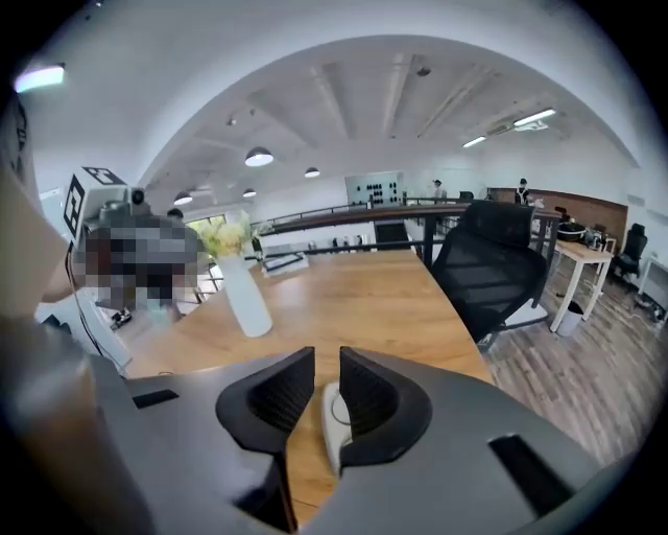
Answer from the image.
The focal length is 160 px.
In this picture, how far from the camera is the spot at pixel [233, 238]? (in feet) about 1.0 feet
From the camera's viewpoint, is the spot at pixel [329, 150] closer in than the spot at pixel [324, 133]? no
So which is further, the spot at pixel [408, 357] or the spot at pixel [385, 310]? the spot at pixel [385, 310]
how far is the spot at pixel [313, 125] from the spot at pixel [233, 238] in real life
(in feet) about 17.5 feet
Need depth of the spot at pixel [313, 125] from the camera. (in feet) about 12.1 feet
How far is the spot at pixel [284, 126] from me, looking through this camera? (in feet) about 11.0 feet
